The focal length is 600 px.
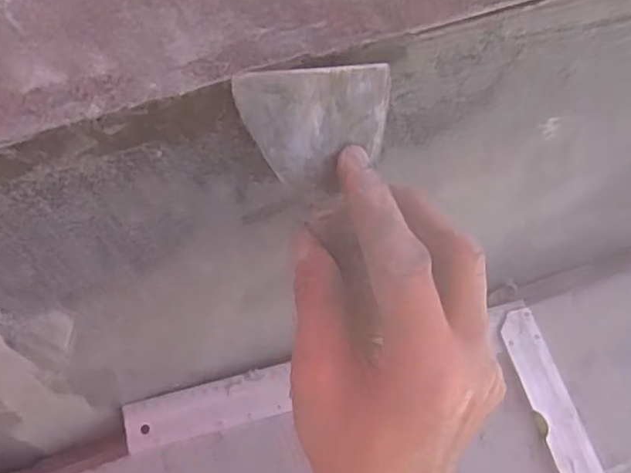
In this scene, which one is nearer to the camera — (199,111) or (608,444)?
(199,111)

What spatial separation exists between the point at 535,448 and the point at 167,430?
298mm

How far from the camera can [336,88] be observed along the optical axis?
0.745 feet

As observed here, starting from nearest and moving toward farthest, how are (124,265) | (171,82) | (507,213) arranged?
(171,82) → (124,265) → (507,213)

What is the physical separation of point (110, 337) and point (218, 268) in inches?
3.35

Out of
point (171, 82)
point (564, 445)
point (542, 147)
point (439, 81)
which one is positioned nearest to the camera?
point (171, 82)

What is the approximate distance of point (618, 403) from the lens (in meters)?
0.52

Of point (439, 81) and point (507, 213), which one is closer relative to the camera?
point (439, 81)

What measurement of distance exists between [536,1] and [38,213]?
0.749 feet

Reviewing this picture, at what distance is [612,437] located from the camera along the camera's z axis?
50.0 centimetres

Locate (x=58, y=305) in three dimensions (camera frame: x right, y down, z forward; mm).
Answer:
(-140, 38, 323)

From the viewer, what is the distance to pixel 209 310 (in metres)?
0.39

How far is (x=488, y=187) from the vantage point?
15.34 inches

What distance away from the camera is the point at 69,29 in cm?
24.4

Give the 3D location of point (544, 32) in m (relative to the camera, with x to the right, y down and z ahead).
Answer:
(0.104, -0.093, 0.282)

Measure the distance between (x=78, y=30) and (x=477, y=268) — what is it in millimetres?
189

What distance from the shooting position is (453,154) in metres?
0.34

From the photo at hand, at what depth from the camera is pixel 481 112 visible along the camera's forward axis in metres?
0.32

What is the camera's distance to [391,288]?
0.756ft

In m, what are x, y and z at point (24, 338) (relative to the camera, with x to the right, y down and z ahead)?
(-0.165, 0.058, 0.334)

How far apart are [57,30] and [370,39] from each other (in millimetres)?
127

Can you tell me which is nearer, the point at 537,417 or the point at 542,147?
the point at 542,147

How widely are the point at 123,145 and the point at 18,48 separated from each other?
0.192 ft
